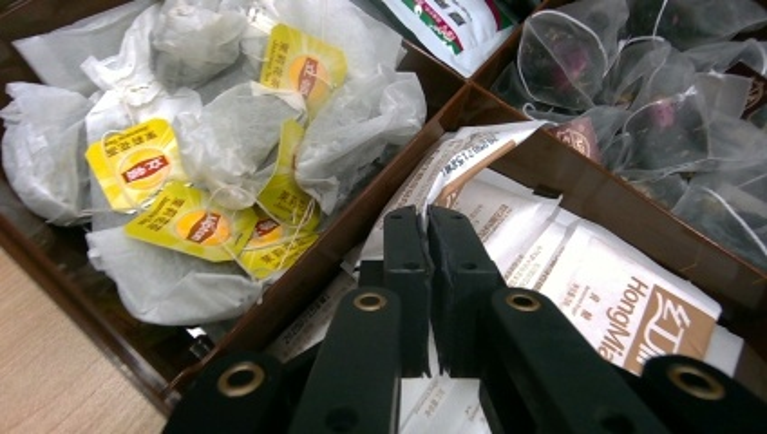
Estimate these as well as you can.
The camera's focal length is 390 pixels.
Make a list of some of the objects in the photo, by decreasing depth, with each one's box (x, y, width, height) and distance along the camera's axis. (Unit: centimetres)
1. white green packet: [382, 0, 134, 78], 15.0 cm
2. clear plastic pyramid bag: [517, 0, 111, 110], 14.4 cm
3. yellow tagged tea bag: [260, 24, 87, 94], 14.1 cm
4. clear plastic pyramid bag: [619, 74, 135, 105], 13.8 cm
5. clear plastic pyramid bag: [673, 161, 94, 110], 13.3 cm
6. yellow tagged tea bag: [85, 119, 101, 91], 13.2 cm
7. yellow tagged tea bag: [239, 217, 79, 61], 12.3 cm
8. yellow tagged tea bag: [125, 181, 132, 81], 12.2 cm
9. yellow tagged tea bag: [257, 119, 63, 112], 12.2 cm
10. brown divided tray: [0, 0, 767, 412], 9.1 cm

